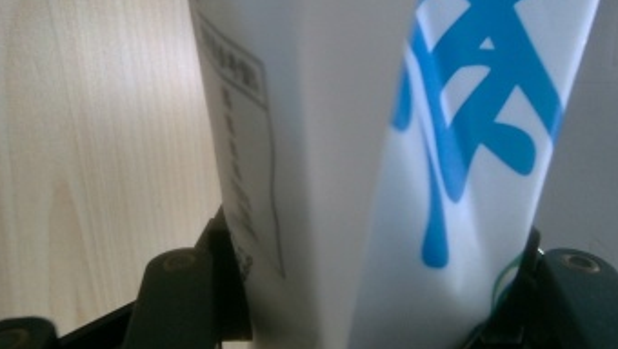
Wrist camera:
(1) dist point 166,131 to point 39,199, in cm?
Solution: 9.5
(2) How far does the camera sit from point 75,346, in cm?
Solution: 6.8
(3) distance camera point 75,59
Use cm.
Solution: 15.8
